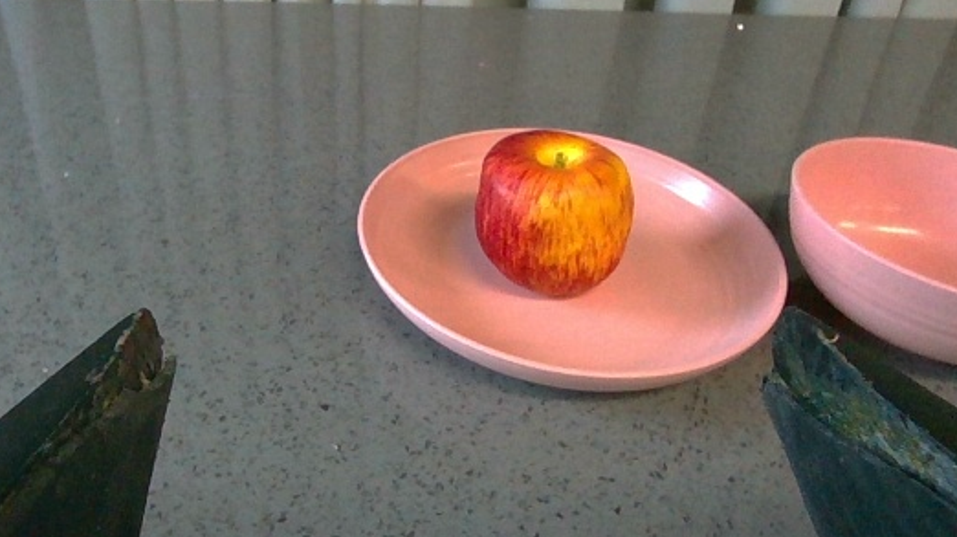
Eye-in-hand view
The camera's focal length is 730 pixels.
(1) How long is a straight line from the fingertips to the apple?
A: 9.7 cm
B: 20.2 cm
C: 4.6 cm
D: 42.3 cm
Solution: B
(2) Is the target, the plate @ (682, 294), left or right of where the fingers are?
A: left
B: right
Solution: B
(3) How far ahead of the fingertips, along the gripper's axis, is the plate?
A: 27.7 cm
B: 18.2 cm
Solution: B
